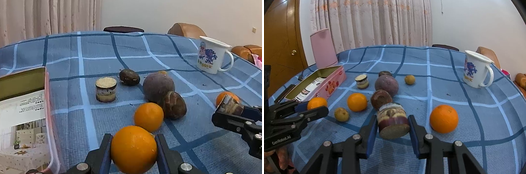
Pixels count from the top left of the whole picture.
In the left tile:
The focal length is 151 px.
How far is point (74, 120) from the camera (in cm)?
18.9
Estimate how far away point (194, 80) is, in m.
0.33
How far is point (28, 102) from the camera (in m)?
0.20
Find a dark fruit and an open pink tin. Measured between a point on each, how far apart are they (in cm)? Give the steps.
Dark fruit: at (129, 77), depth ≈ 26.9 cm
Open pink tin: at (49, 107), depth ≈ 14.2 cm
Offset in the image plane ≈ 9.6 cm
Depth offset = 26.9 − 14.2 = 12.7 cm
Total distance = √(offset in the image plane² + depth offset²) = √(9.6² + 12.7²) = 15.9 cm
